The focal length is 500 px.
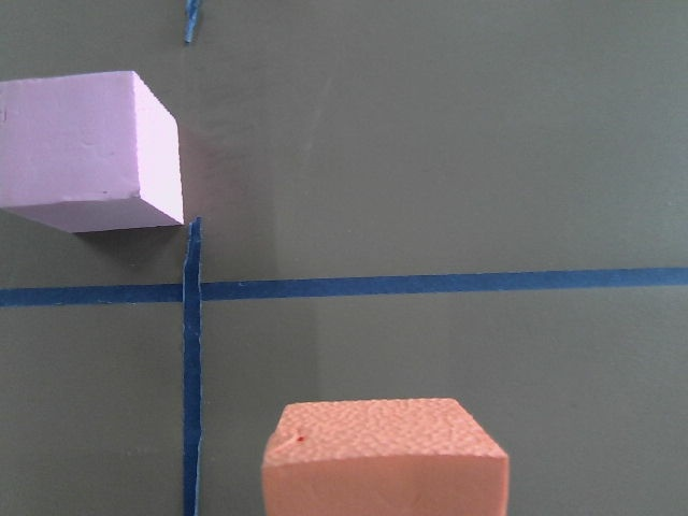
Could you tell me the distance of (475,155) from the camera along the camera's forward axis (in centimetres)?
28.4

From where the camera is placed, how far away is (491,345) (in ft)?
0.880

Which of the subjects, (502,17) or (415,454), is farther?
(502,17)

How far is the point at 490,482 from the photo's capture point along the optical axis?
10.6cm

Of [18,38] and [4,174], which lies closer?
[4,174]

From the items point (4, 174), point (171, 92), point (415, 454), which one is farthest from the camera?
point (171, 92)

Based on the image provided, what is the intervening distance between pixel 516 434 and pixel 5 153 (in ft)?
0.920

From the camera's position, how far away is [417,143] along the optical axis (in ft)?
0.933

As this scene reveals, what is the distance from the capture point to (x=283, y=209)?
278 millimetres

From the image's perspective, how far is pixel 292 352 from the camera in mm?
267

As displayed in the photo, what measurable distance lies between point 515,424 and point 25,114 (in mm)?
281

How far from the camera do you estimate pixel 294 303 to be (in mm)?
271

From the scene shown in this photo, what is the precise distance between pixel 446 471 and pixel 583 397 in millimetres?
191

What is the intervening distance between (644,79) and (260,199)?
234 millimetres

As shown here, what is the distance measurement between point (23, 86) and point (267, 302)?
152 mm

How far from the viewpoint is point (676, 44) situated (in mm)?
295

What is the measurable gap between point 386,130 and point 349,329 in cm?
11.5

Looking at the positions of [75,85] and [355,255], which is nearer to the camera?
[75,85]

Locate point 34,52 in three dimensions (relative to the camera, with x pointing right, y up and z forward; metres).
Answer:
(-0.181, 0.122, 0.291)

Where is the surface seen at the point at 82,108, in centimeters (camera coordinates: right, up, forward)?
(-11.7, 6.8, 22.3)

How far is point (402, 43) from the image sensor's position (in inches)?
11.54

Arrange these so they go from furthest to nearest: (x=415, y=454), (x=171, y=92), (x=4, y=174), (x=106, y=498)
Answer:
(x=171, y=92) > (x=106, y=498) > (x=4, y=174) > (x=415, y=454)

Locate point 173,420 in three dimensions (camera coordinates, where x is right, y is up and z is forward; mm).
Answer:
(-89, -84, 261)
